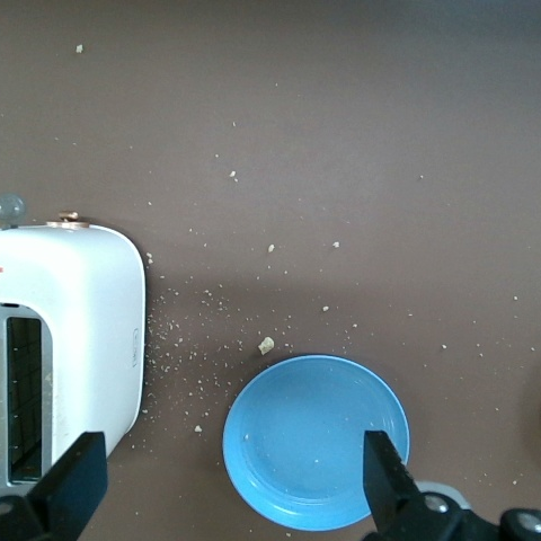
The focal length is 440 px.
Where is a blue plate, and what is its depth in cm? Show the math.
Location: (296, 425)
Edges: (261, 513), (365, 368)
Span in pixels = √((365 − 261)² + (513 − 368)²) = 178 px
Real span ≈ 19.5 cm
Distance from the camera = focal length × real span / span in pixels = 440 × 19.5 / 178 = 48.2 cm
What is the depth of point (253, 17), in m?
0.432
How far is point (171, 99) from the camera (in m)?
0.442
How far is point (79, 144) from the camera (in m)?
0.447
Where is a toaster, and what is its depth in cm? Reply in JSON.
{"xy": [55, 287], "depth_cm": 30.4}
